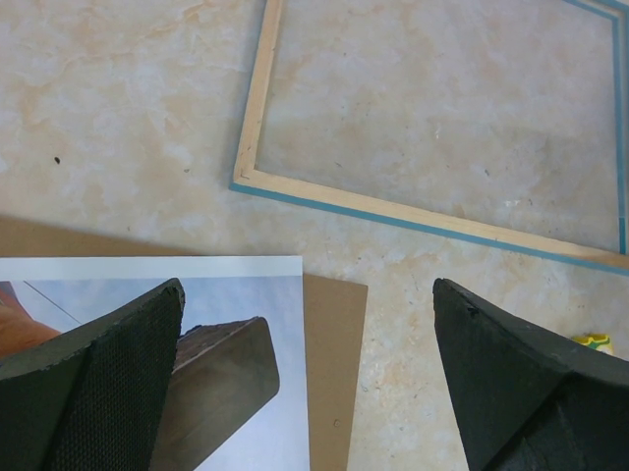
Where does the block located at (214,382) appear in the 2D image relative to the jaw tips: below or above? The block located at (214,382) appears below the jaw tips in the 2D image.
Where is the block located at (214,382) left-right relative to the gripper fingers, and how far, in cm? Roughly 6.9 centimeters to the left.
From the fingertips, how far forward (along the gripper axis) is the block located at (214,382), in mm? Around 37 millimeters forward.
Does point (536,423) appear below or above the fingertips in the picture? Point (536,423) appears below the fingertips in the picture.
